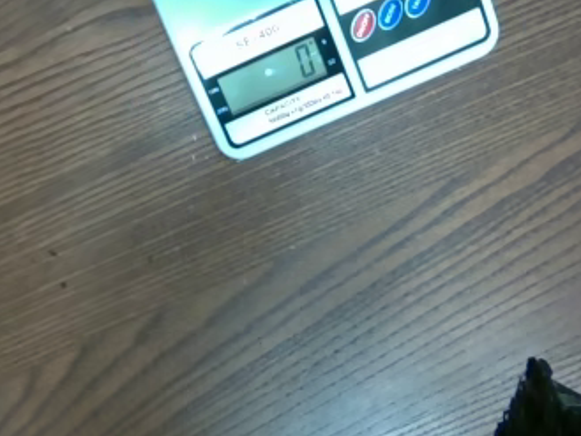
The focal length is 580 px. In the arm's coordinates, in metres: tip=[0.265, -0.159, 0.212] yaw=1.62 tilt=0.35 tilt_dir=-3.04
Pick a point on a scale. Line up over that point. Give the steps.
Scale: pixel (324, 16)
Going straight down, the gripper lands at: (252, 221)
Offset right in the image ≈ 0.034 m
Offset up in the image ≈ 0.104 m
Image right, in the arm's axes = (cos(yaw), sin(yaw)) = (cos(1.62), sin(1.62)) = (-0.049, 0.999)
Image up, in the arm's axes = (-sin(yaw), cos(yaw)) = (-0.999, -0.049)
Move = offset right × image right + offset up × image up = 0.034 × (-0.049, 0.999) + 0.104 × (-0.999, -0.049) = (-0.106, 0.029) m
Goal = tip + move = (0.265, -0.159) + (-0.106, 0.029) = (0.159, -0.130) m
Distance to move = √((-0.106)² + 0.029²) = 0.110 m
Lined up to begin with (within 0.02 m)? 0.110 ≥ 0.02, so no
